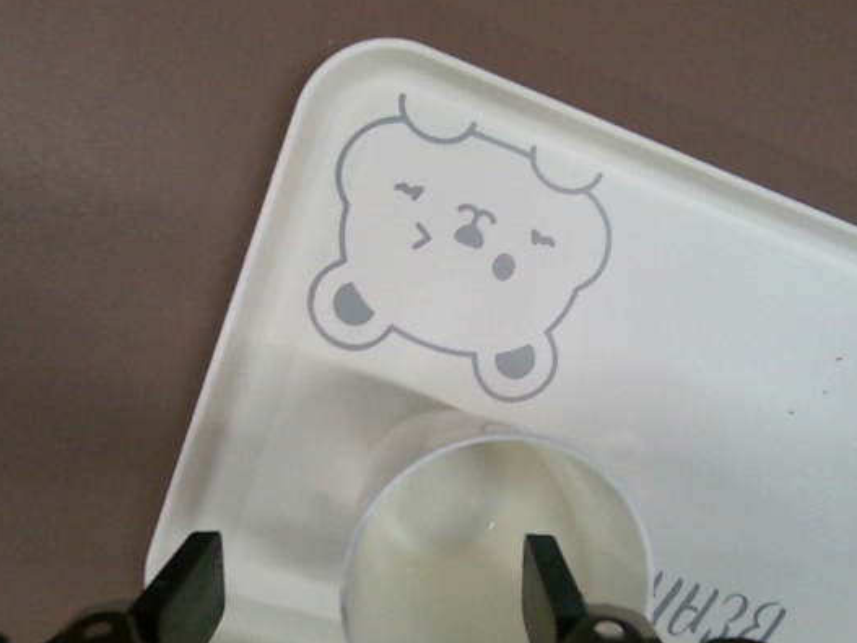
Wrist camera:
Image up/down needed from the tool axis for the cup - down
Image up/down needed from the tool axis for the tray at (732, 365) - up
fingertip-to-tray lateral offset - right by 13 centimetres
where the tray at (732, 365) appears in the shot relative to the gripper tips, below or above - above
